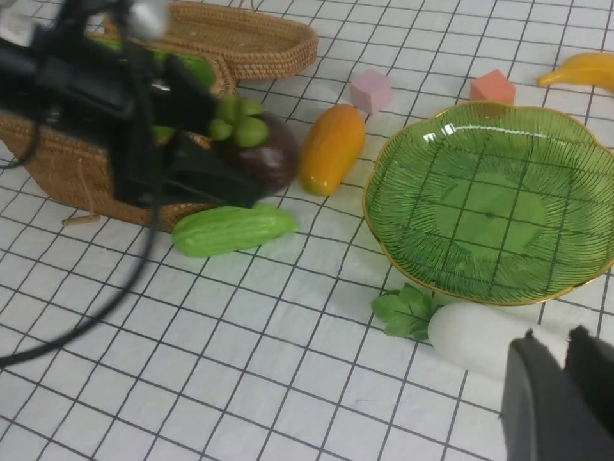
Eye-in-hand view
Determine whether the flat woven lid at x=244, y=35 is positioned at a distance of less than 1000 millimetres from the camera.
yes
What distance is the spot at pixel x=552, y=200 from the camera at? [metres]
Estimated at 0.586 metres.
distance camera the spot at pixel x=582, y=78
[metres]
The depth is 0.665 metres.
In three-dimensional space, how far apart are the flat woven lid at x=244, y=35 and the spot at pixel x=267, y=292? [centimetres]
roughly 37.8 centimetres
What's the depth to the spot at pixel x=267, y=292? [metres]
The depth is 0.588 metres.
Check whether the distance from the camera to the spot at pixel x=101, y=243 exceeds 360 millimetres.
yes
